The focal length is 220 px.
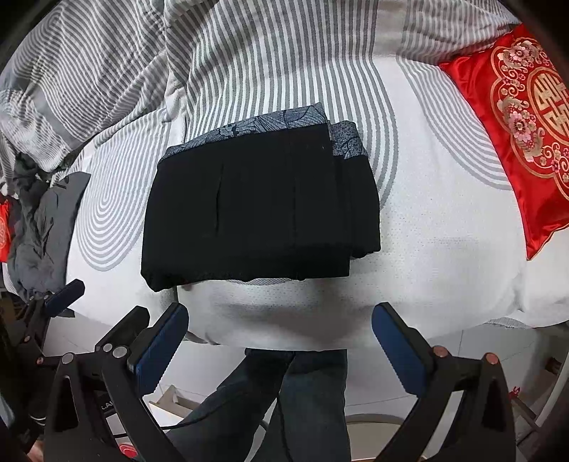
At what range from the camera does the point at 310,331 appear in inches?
10.63

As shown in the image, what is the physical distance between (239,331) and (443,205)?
33.7 cm

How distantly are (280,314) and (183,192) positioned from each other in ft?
0.635

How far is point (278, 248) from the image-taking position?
0.193 m

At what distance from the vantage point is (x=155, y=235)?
23.9 centimetres

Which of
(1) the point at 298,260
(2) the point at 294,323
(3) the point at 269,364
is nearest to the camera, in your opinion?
(1) the point at 298,260

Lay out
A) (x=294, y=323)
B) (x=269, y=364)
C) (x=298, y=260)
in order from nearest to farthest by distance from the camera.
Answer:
(x=298, y=260)
(x=294, y=323)
(x=269, y=364)

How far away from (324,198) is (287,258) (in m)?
0.062

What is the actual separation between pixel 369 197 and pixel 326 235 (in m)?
0.068

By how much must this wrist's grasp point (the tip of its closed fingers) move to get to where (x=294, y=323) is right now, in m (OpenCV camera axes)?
(0.015, 0.072, 0.144)

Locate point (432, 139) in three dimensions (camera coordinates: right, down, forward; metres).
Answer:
(0.212, -0.142, 0.232)

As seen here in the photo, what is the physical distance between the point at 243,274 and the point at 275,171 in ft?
0.340

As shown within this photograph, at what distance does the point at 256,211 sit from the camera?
20.4 centimetres

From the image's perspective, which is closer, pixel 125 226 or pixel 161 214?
pixel 161 214

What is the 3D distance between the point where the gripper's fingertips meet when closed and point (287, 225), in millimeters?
82

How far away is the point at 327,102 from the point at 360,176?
0.489 ft

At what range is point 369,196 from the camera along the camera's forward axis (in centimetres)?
20.7

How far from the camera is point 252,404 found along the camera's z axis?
376 millimetres

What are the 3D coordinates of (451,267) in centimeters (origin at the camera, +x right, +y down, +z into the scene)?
(22.6, 3.7, 22.7)

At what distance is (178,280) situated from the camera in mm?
243

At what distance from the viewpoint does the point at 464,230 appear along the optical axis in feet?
0.741

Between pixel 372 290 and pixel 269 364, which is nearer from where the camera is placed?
pixel 372 290

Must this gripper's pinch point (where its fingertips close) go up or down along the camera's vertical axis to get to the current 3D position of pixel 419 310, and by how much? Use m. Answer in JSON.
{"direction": "down", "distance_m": 0.054}

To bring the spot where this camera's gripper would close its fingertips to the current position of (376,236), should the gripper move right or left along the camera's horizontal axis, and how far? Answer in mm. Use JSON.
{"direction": "right", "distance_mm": 93}

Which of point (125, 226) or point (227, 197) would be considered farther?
point (125, 226)

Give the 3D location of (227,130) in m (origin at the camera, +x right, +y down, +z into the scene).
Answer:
(-0.064, -0.128, 0.229)

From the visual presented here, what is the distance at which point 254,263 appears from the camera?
198 millimetres
